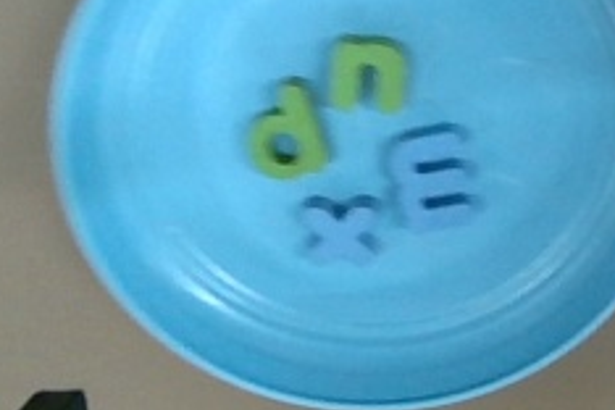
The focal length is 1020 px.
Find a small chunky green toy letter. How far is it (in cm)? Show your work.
Location: (290, 148)
Opposite edges: (250, 142), (317, 121)
Size in the image = √((317 − 250)² + (142 − 121)²) = 70 px
Actual size ≈ 2.4 cm
Depth = focal length × actual size ÷ size in the image = 1020 × 2.4 ÷ 70 = 35.0 cm
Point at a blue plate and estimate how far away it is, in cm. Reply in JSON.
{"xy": [371, 109], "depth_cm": 34.1}
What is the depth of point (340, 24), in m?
0.329
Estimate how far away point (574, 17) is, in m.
0.332
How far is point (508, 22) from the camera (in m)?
0.332
